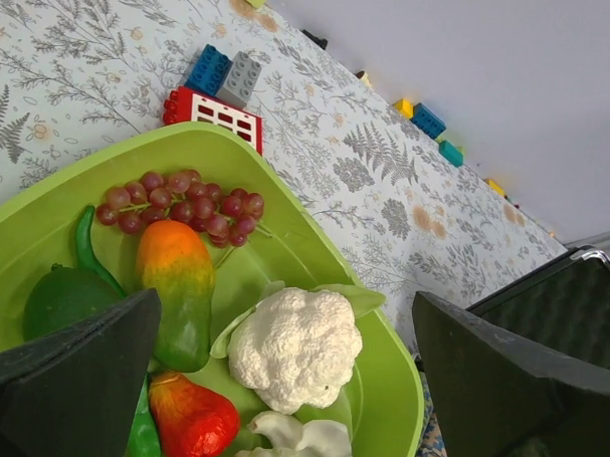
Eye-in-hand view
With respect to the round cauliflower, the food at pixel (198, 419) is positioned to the left in the frame.
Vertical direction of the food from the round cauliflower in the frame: down
